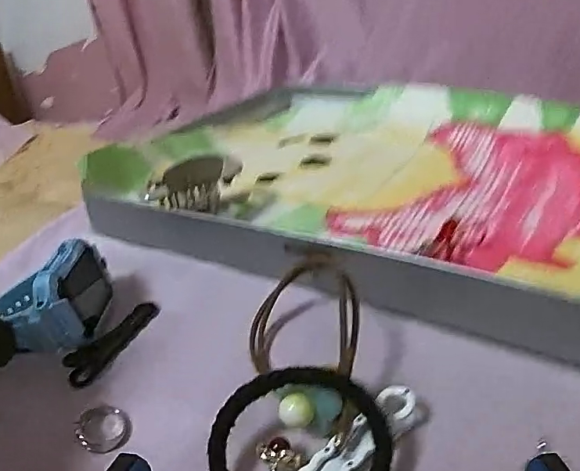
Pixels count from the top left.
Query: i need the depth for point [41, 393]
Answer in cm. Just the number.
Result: 18.8
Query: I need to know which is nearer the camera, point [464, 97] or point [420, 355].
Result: point [420, 355]
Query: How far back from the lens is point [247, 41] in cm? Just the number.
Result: 103.7
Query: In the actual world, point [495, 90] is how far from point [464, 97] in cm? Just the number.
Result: 61.3
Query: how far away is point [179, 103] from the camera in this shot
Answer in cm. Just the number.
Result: 161.9
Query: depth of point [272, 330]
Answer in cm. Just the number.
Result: 20.3
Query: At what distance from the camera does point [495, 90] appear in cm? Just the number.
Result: 89.1
